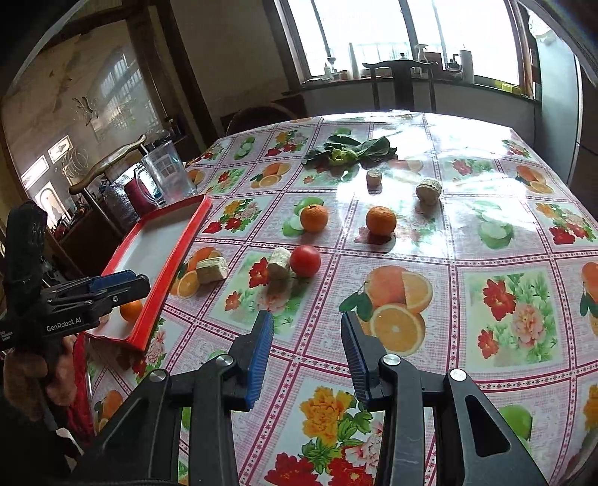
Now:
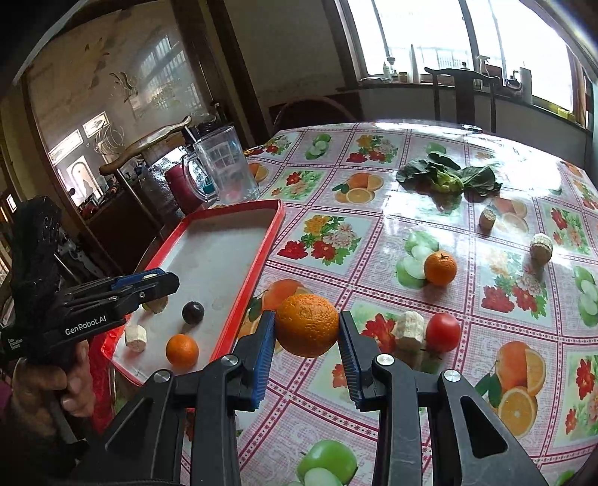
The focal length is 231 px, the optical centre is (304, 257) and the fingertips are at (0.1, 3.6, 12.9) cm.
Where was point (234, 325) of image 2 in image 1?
[165, 283]
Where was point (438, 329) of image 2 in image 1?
[297, 258]
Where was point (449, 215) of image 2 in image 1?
[340, 181]
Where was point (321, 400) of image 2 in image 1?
[217, 322]
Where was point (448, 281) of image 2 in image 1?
[321, 226]
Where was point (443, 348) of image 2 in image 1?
[306, 273]
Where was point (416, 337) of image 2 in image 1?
[278, 262]
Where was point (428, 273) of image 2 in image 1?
[302, 222]
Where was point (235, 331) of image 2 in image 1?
[166, 286]
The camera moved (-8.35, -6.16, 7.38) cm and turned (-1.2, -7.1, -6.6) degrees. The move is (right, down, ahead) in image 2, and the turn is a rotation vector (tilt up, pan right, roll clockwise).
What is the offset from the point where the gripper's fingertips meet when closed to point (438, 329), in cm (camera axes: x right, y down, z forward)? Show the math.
In image 1: (297, 258)
Lens distortion: too large to triangulate
Estimated depth ≈ 15.2 cm
Right of the camera ≈ 10.4 cm
Down from the camera ≈ 5.7 cm
Offset = (right, down, depth) - fingertips = (10.4, 5.7, 15.2) - (0.1, 3.6, 12.9) = (10.3, 2.1, 2.3) cm
If I closed now, would that point be between the fingertips? no
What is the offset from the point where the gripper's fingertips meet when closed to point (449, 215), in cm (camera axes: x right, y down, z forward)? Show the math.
In image 1: (340, 181)
Lens distortion: too large to triangulate
Estimated depth ≈ 26.6 cm
Right of the camera ≈ 19.6 cm
Down from the camera ≈ -5.7 cm
Offset = (right, down, depth) - fingertips = (19.6, -5.7, 26.6) - (0.1, 3.6, 12.9) = (19.5, -9.3, 13.7) cm
If I closed now, would that point be between the fingertips? no
